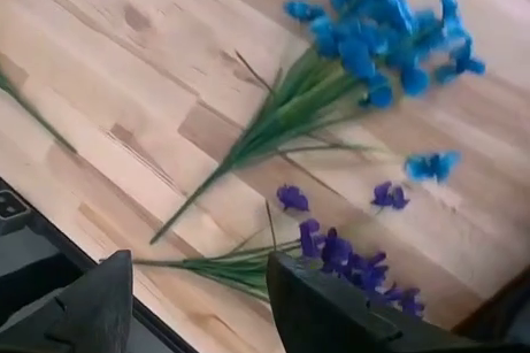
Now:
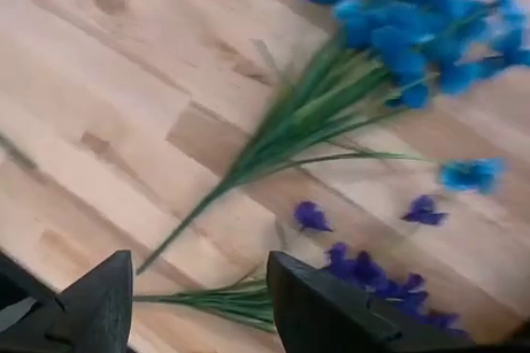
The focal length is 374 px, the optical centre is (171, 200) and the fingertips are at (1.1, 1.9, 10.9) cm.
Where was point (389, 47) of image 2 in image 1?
[354, 56]
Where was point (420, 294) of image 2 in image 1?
[382, 268]
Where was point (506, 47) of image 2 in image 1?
[459, 56]
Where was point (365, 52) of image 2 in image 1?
[336, 60]
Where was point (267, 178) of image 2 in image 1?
[257, 165]
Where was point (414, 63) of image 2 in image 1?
[377, 70]
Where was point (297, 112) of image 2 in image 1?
[279, 109]
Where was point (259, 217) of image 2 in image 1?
[249, 198]
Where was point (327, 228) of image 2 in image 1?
[306, 208]
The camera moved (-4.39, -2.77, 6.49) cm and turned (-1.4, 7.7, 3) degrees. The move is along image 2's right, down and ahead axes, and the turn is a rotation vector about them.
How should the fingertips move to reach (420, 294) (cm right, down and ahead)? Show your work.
Match in image 1: (382, 268)
Lens distortion: small
Without the rotation = (382, 268) rotated by (1.4, -7.7, -3) degrees = (322, 246)
Shift in x = 322 − 420 = -98 px
Pixels from centre = 322 − 171 = 151 px
Depth = (focal length × move right − pixels from centre × move ahead) / shift = (374 × (-4.39) − 151 × 6.49) / (-98) = (-1641.86 − 979.99) / (-98) = -2621.85 / (-98) = 26.8 cm
Right of the camera ≈ 18.1 cm
Down from the camera ≈ 6.8 cm
Offset = (right, down, depth) − fingertips = (18.1, 6.8, 26.8) − (1.1, 1.9, 10.9) = (17.0, 4.9, 15.9) cm
Between the fingers? no
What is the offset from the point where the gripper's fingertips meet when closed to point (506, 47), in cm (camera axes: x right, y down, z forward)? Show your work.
Match in image 1: (459, 56)
Lens distortion: small
Without the rotation = (459, 56) rotated by (1.4, -7.7, -3) degrees = (381, 46)
Shift in x = 381 − 506 = -125 px
Pixels from centre = 381 − 171 = 210 px
Depth = (focal length × move right − pixels from centre × move ahead) / shift = (374 × (-4.39) − 210 × 6.49) / (-125) = (-1641.86 − 1362.9) / (-125) = -3004.76 / (-125) = 24.0 cm
Right of the camera ≈ 21.8 cm
Down from the camera ≈ -9.9 cm
Offset = (right, down, depth) − fingertips = (21.8, -9.9, 24.0) − (1.1, 1.9, 10.9) = (20.7, -11.8, 13.1) cm
Between the fingers? no
